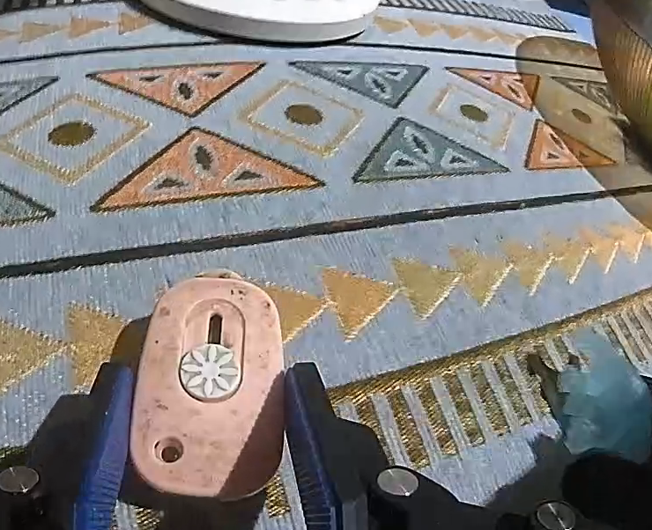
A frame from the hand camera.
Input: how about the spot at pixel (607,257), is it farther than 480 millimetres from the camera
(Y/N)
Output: N
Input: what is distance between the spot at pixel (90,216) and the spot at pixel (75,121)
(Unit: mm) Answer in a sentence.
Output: In the real scene, the spot at pixel (90,216) and the spot at pixel (75,121) are separated by 54 millimetres, point to point.
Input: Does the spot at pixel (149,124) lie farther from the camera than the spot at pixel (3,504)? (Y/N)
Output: Y
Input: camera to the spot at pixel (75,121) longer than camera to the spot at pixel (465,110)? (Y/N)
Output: N
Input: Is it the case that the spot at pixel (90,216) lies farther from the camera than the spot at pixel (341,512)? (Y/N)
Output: Y
